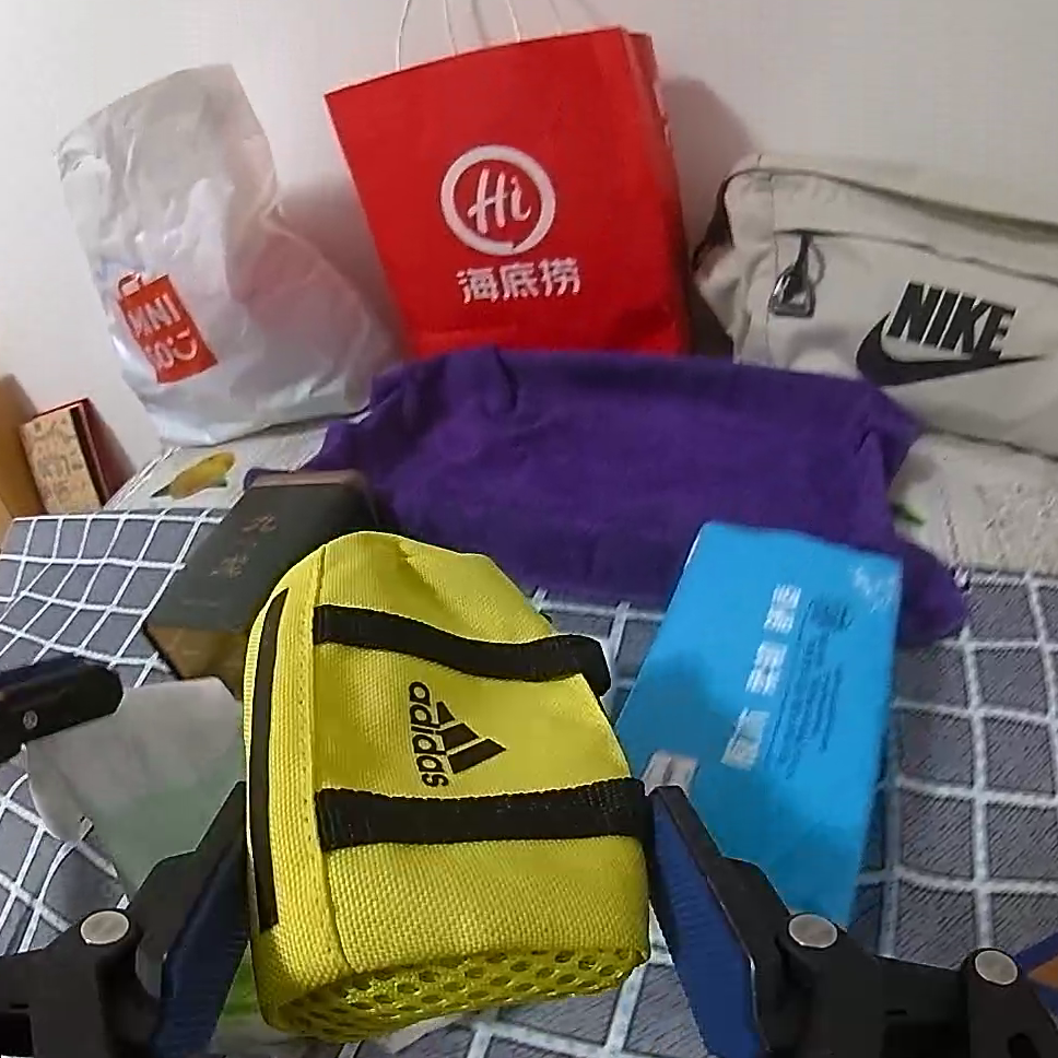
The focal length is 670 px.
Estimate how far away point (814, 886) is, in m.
0.151
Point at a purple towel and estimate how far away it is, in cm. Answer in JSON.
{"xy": [575, 468], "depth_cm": 40.8}
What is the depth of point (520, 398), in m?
0.488
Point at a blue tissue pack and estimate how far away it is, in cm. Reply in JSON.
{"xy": [757, 705], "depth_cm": 19.2}
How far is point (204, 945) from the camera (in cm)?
7.6
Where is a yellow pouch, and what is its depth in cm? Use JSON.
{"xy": [447, 808], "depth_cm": 10.1}
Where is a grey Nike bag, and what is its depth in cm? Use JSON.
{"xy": [994, 315], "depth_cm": 29.7}
